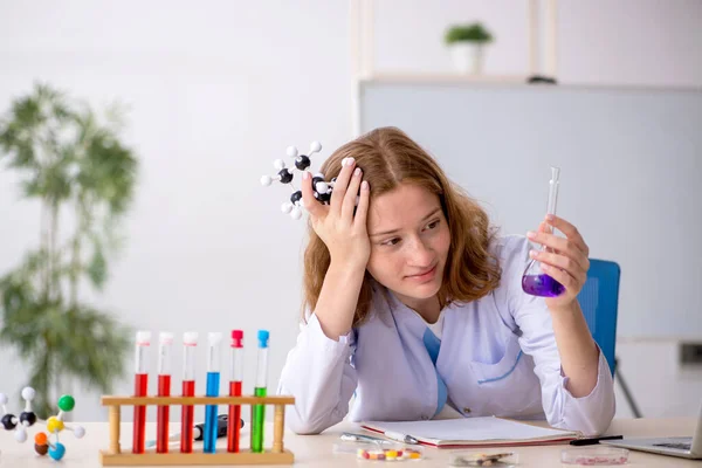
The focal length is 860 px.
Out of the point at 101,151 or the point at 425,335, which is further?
the point at 101,151

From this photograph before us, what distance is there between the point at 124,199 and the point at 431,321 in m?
2.41

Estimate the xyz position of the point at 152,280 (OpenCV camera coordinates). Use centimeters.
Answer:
(-95, 22, 414)

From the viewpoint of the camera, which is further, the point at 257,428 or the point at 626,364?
the point at 626,364

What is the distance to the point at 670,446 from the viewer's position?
1.31 meters

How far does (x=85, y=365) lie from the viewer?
3773 mm

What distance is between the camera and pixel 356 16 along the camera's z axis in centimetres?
361

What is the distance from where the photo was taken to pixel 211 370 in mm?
1188

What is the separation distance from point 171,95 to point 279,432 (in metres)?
3.21

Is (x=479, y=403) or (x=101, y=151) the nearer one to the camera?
(x=479, y=403)

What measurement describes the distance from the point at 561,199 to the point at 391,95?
0.77 meters

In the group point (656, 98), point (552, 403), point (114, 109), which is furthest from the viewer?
point (114, 109)

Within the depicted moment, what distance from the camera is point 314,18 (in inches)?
168

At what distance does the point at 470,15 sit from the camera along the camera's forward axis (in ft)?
14.2

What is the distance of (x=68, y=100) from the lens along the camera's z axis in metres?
4.04

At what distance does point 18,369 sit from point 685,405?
10.1 feet

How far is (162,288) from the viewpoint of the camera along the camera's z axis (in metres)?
4.14

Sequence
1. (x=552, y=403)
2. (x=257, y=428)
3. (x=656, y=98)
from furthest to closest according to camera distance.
(x=656, y=98) > (x=552, y=403) > (x=257, y=428)

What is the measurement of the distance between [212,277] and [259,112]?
0.84 metres

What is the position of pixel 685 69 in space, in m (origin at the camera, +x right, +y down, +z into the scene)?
(1.73, -0.85, 4.47)

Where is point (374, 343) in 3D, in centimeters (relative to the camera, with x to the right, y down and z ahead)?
(5, 22, 173)

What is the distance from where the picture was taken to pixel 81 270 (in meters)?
3.88

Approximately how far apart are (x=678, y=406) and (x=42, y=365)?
2834 millimetres
